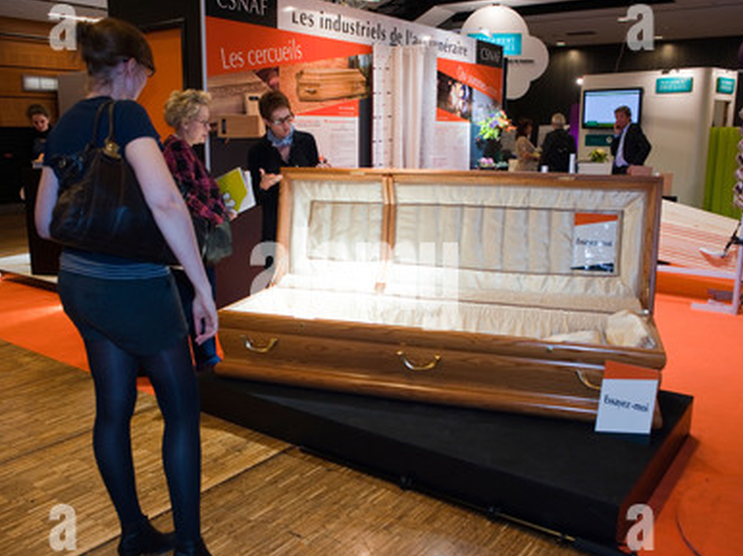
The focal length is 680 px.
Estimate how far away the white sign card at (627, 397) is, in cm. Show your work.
Edge pixels: (627, 364), (627, 434)
True size ≈ 23.9 cm
Size in pixels = 434 - 364 = 70 px
Depth = focal length · true size / size in pixels = 680 · 23.9 / 70 = 232.2 cm
